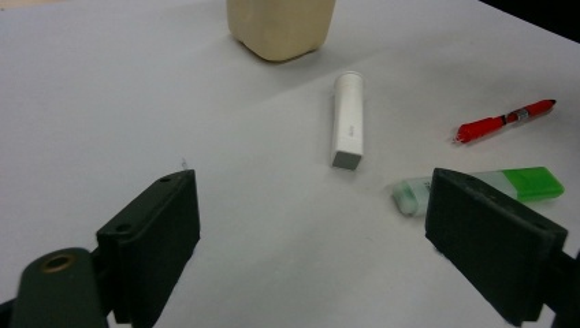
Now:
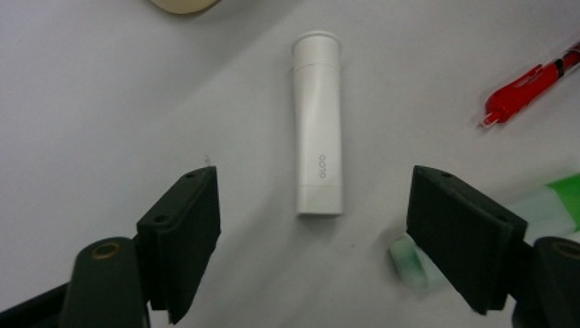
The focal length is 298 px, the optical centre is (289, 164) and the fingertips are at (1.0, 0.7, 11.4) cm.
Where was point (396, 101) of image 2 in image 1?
[397, 122]
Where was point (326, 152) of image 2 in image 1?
[354, 125]
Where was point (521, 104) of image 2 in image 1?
[480, 132]
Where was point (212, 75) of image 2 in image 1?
[283, 92]
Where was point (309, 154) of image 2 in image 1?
[343, 124]
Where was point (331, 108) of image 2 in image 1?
[358, 107]
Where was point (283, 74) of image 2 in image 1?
[327, 98]
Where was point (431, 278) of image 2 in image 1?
[420, 203]
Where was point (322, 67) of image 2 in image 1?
[354, 87]
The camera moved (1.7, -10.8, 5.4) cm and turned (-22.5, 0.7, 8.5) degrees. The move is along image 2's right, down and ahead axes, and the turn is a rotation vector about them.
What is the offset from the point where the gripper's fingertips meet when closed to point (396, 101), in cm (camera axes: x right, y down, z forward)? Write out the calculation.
In image 1: (397, 122)
Lens distortion: small
Corrected for the turn = (397, 122) rotated by (22.5, -0.7, -8.5) degrees = (392, -30)
Shift in y = -30 − 101 = -131 px
Pixels from centre = -30 − 164 = -194 px
Depth = (focal length × move down − pixels from centre × move ahead) ÷ shift = (298 × (-10.8) − (-194) × 5.4) ÷ (-131) = (-3218.4 − (-1047.6)) ÷ (-131) = -2170.8 ÷ (-131) = 16.6 cm
Right of the camera = (x − centre x) × depth ÷ focal length = (396 − 289) × 16.6 ÷ 298 = 6.0 cm
Down from the camera = (y − centre y) × depth ÷ focal length = (101 − 164) × 16.6 ÷ 298 = -3.5 cm
Offset = (right, down, depth) − fingertips = (6.0, -3.5, 16.6) − (1.0, 0.7, 11.4) = (5.0, -4.2, 5.2) cm
Between the fingers? no
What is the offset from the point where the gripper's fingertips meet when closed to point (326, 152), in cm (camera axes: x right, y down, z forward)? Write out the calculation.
In image 1: (354, 125)
Lens distortion: small
Corrected for the turn = (354, 125) rotated by (22.5, -0.7, -8.5) degrees = (343, -18)
Shift in y = -18 − 152 = -170 px
Pixels from centre = -18 − 164 = -182 px
Depth = (focal length × move down − pixels from centre × move ahead) ÷ shift = (298 × (-10.8) − (-182) × 5.4) ÷ (-170) = (-3218.4 − (-982.8)) ÷ (-170) = -2235.6 ÷ (-170) = 13.2 cm
Right of the camera = (x − centre x) × depth ÷ focal length = (326 − 289) × 13.2 ÷ 298 = 1.6 cm
Down from the camera = (y − centre y) × depth ÷ focal length = (152 − 164) × 13.2 ÷ 298 = -0.5 cm
Offset = (right, down, depth) − fingertips = (1.6, -0.5, 13.2) − (1.0, 0.7, 11.4) = (0.6, -1.2, 1.8) cm
Between the fingers? no
